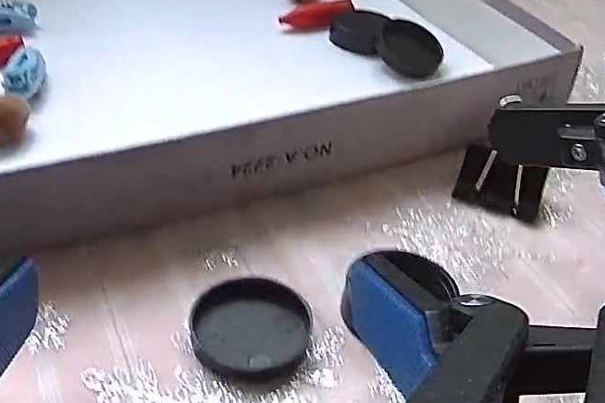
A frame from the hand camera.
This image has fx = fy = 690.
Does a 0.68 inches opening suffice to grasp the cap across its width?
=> no
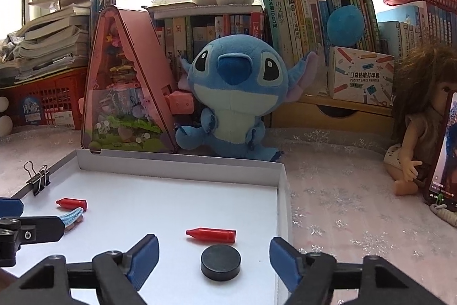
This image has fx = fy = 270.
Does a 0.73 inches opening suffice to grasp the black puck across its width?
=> no
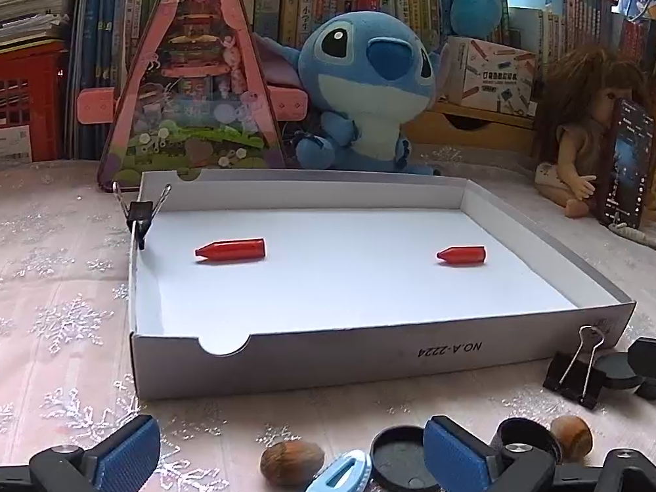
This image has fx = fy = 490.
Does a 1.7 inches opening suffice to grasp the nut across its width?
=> yes
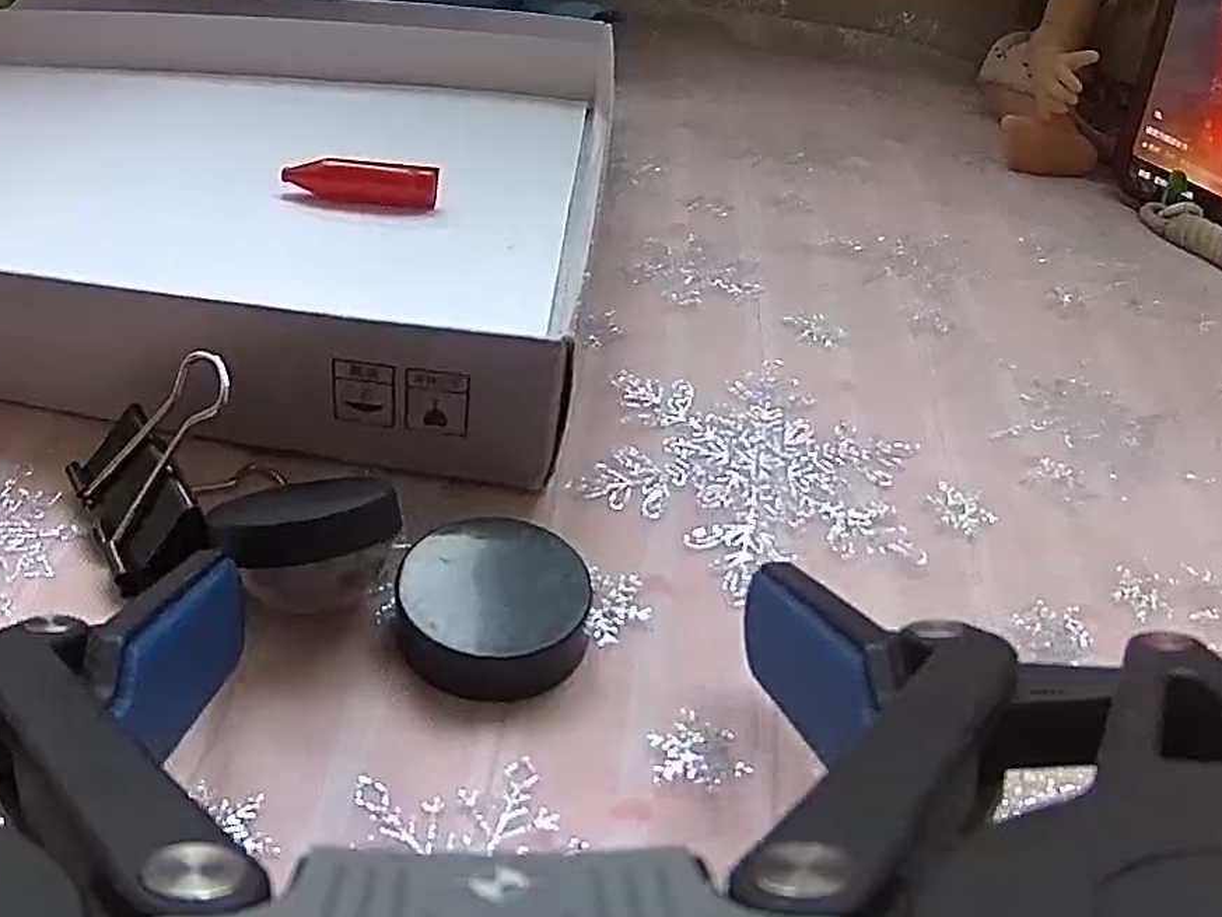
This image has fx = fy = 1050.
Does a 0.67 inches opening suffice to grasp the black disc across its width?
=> no
